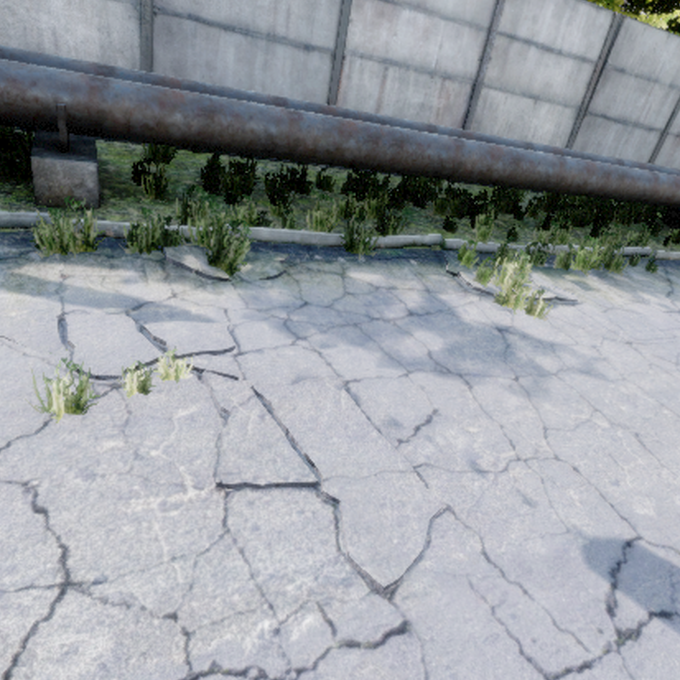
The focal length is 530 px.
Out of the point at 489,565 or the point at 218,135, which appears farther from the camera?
the point at 218,135

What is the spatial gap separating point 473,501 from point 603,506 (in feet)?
3.04

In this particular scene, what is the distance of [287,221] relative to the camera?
21.1ft

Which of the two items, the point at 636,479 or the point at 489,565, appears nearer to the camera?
the point at 489,565

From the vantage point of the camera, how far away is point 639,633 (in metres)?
2.52

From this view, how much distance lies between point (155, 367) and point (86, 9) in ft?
20.7

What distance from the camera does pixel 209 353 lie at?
404 centimetres

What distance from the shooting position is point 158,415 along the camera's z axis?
11.1ft

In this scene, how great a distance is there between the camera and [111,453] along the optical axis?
10.1 ft

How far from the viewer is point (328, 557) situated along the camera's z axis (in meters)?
2.67

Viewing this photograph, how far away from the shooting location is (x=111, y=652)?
217cm

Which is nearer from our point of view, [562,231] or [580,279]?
[580,279]

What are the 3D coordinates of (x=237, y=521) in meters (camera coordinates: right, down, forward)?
(-0.51, 0.94, 2.79)

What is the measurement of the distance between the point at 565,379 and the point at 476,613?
273 centimetres

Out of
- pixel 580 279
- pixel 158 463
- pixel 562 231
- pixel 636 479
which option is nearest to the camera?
pixel 158 463

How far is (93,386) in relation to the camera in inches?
140

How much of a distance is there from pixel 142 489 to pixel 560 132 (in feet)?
38.2

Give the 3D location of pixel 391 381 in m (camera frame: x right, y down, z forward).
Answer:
(0.42, 0.33, 4.14)

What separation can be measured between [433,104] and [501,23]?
187 cm

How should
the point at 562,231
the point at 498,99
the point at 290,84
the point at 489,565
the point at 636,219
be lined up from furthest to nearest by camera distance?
the point at 636,219
the point at 498,99
the point at 290,84
the point at 562,231
the point at 489,565

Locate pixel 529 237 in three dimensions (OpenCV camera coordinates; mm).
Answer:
(3174, -1691, 8476)

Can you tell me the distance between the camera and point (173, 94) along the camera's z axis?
5.85m

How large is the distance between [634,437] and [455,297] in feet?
8.02
